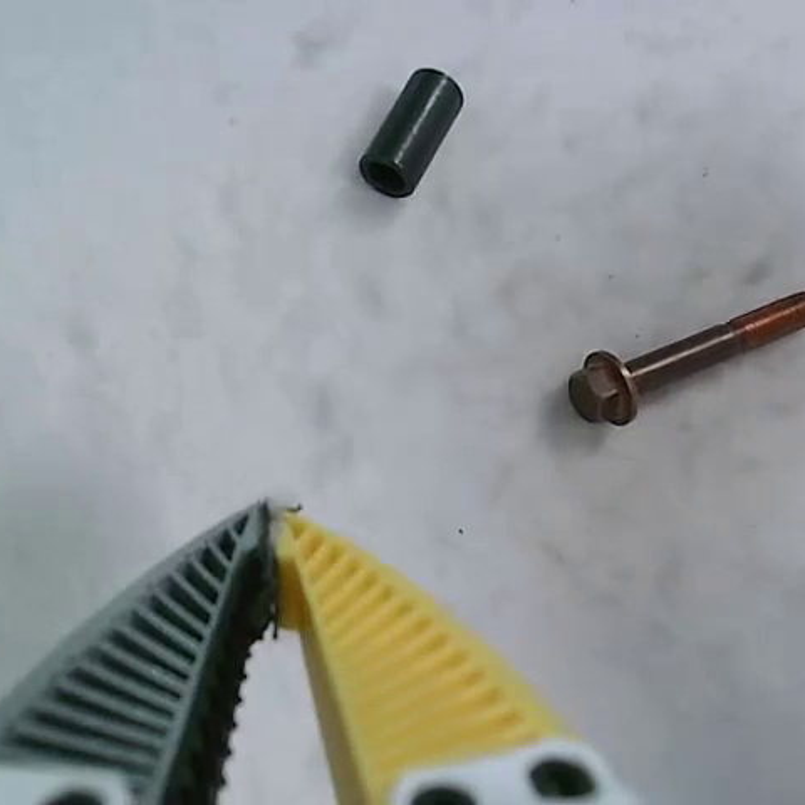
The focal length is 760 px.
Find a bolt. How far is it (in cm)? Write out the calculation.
Position in the image: (688, 356)
Endpoints: (571, 399), (782, 338)
Span in the image = sqrt((782 - 571)**2 + (399 - 338)**2) = 220 px
Real span ~ 5.6 cm
Distance from the camera = focal length * real span / span in the image = 760 * 5.6 / 220 = 19.3 cm
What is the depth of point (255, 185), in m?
0.207
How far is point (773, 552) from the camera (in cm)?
18.7
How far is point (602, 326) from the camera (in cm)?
19.9
